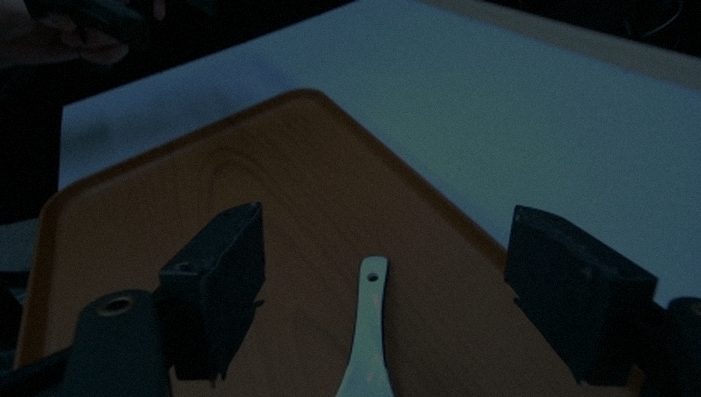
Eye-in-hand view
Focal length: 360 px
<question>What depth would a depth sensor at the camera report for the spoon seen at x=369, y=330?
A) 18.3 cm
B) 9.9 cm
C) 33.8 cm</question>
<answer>A</answer>
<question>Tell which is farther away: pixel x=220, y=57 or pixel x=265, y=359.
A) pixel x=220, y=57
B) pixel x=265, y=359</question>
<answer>A</answer>
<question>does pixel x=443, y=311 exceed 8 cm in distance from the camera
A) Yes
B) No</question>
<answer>A</answer>
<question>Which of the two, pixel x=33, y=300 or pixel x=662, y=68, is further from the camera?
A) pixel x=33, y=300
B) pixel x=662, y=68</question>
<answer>B</answer>
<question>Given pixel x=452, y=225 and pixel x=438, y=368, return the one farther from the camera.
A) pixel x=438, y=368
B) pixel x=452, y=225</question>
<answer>B</answer>
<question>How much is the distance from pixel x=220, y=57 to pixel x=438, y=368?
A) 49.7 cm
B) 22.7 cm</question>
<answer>A</answer>
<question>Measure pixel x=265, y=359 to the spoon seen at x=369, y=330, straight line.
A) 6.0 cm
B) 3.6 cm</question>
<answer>A</answer>
